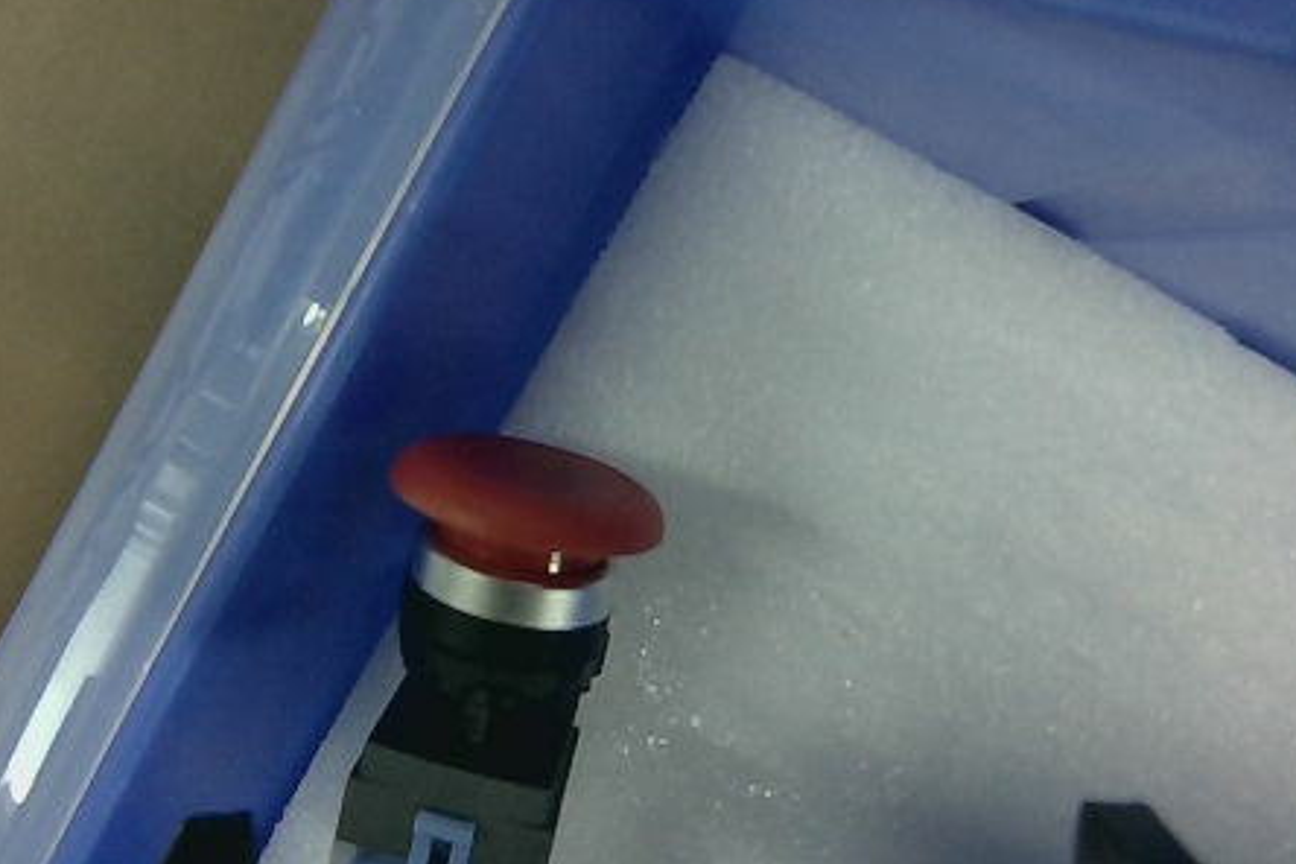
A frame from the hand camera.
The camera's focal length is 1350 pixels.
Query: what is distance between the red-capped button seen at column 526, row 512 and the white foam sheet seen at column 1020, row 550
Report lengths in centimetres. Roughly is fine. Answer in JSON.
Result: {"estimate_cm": 8}
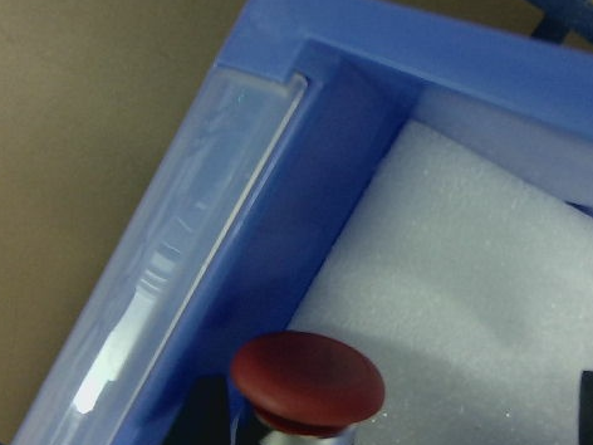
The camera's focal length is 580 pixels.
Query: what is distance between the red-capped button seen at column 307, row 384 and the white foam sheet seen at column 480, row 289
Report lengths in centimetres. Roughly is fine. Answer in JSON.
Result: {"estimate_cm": 6}
